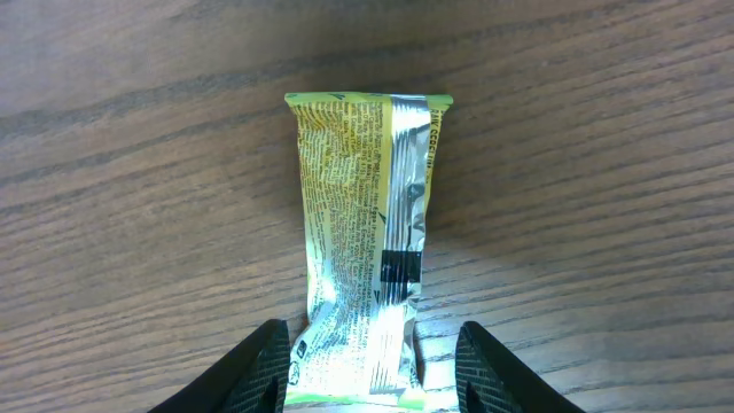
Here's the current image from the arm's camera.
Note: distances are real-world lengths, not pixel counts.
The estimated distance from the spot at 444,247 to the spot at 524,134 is 51 millimetres.
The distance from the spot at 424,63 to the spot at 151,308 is 154 millimetres.
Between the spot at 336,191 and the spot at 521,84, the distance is 79 millimetres.
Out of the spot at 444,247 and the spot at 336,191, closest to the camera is the spot at 336,191.
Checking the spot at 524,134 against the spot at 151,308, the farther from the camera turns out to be the spot at 151,308.
